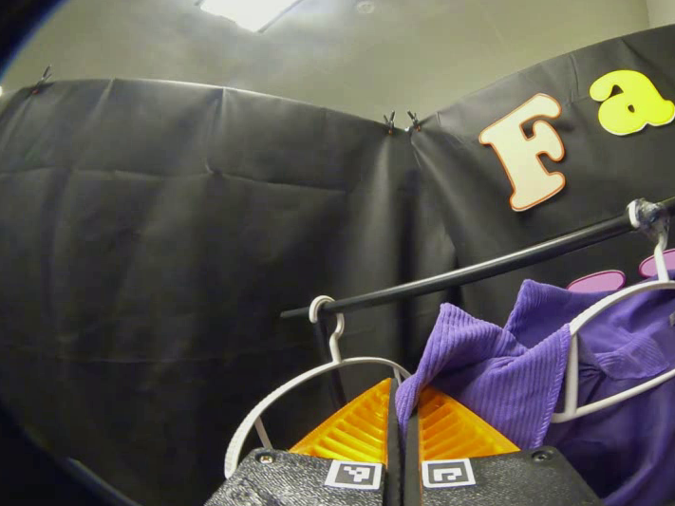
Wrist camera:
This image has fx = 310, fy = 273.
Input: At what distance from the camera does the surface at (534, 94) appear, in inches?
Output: about 24.2 in
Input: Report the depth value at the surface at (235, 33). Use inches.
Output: about 39.7 in
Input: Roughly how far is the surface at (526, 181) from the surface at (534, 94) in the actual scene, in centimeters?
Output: about 31.2 cm
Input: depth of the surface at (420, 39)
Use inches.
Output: about 52.5 in
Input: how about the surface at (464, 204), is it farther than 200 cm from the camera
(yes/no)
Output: no
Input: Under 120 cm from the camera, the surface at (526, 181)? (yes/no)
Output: yes
